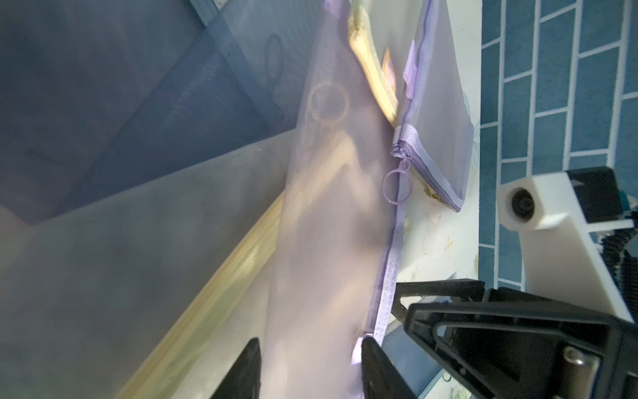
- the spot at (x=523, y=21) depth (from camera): 0.36 m
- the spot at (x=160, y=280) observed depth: 0.11 m
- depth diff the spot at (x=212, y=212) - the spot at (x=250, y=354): 0.04 m
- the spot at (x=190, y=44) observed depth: 0.11 m
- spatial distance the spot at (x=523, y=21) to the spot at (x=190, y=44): 0.52 m
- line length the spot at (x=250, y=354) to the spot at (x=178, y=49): 0.13 m
